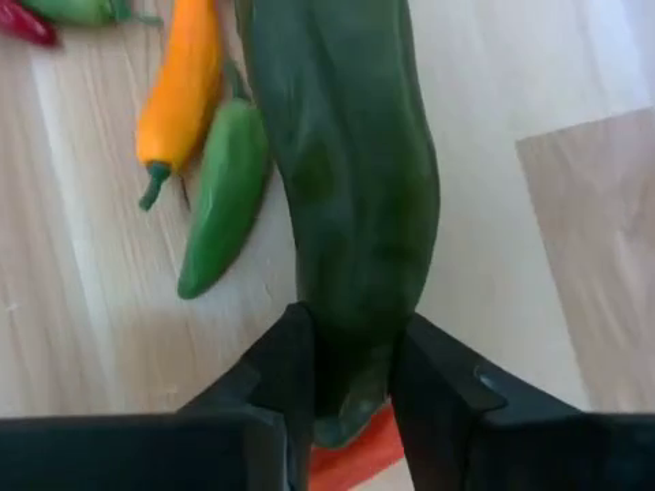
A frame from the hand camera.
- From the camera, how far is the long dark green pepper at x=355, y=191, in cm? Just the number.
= 8.1
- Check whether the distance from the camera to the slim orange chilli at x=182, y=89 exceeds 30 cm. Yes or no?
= no
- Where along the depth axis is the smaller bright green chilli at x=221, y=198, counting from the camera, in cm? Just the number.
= 11.4
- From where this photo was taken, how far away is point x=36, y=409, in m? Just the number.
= 0.114
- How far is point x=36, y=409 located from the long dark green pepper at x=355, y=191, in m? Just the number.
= 0.105
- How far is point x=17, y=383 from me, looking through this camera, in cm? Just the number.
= 11.5
